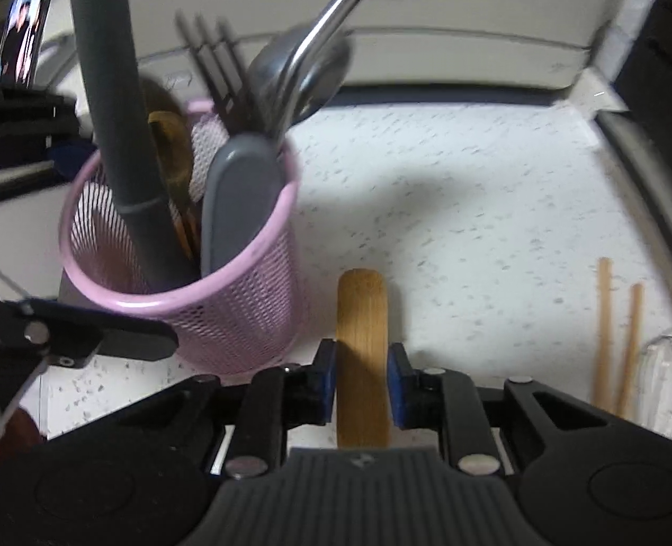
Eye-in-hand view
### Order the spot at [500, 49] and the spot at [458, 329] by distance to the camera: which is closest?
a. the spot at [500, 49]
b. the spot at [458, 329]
b. the spot at [458, 329]

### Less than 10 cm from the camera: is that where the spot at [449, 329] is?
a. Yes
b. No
b. No

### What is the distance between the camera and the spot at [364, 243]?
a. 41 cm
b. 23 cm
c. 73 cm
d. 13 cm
b. 23 cm

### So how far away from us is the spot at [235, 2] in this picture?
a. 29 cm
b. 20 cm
b. 20 cm

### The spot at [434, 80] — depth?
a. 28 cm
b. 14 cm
a. 28 cm

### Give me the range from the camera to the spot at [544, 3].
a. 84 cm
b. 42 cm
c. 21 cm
c. 21 cm

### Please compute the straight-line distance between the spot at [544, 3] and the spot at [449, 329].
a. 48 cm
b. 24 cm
b. 24 cm

